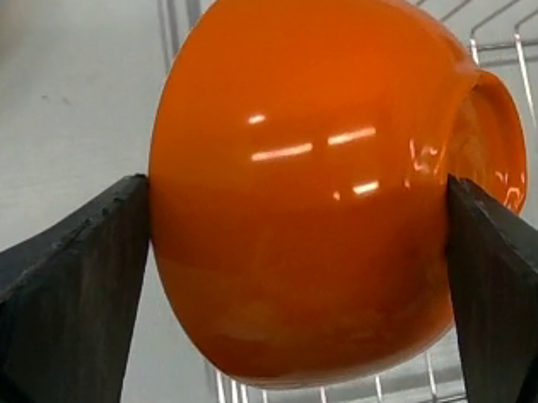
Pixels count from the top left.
The real width of the bowl at x=321, y=152 is roughly 72 millimeters.
Seen from the camera, the bowl at x=321, y=152 lies at a depth of 132 millimeters.
